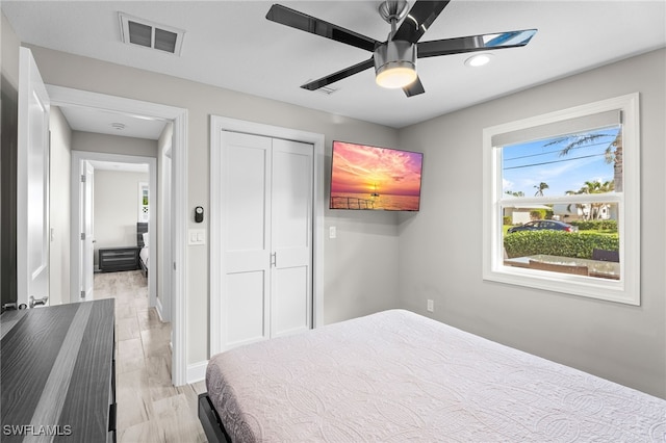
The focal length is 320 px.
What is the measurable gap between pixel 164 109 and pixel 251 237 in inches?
49.6

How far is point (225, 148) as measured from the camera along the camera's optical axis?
9.36 ft

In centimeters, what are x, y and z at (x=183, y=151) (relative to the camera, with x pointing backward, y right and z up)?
(-262, -121, 57)

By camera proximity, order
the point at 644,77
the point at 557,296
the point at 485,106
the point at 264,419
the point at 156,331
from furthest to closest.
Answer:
the point at 156,331, the point at 485,106, the point at 557,296, the point at 644,77, the point at 264,419

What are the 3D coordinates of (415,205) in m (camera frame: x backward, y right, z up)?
(-3.58, 0.91, 0.18)

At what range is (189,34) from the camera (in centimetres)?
197

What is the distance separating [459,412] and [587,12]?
2.10 meters

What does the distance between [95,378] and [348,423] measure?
82 centimetres

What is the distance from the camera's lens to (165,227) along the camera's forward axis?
166 inches

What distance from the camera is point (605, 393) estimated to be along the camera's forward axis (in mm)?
1356

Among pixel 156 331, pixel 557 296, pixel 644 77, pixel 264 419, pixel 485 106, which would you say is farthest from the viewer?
pixel 156 331

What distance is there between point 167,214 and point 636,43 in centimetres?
468

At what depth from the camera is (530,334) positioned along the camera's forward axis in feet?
8.93

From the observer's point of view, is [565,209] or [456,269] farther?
[456,269]

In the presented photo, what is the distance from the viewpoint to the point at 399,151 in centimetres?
335

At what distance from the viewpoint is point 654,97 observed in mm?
2098

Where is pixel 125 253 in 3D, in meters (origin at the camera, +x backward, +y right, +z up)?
(-7.54, -4.83, -0.74)

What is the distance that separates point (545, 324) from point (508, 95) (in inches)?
78.0

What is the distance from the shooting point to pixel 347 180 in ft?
10.3

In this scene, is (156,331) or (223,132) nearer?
(223,132)

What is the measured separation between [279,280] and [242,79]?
183 centimetres

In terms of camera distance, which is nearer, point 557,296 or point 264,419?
point 264,419

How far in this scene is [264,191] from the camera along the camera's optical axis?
307 centimetres
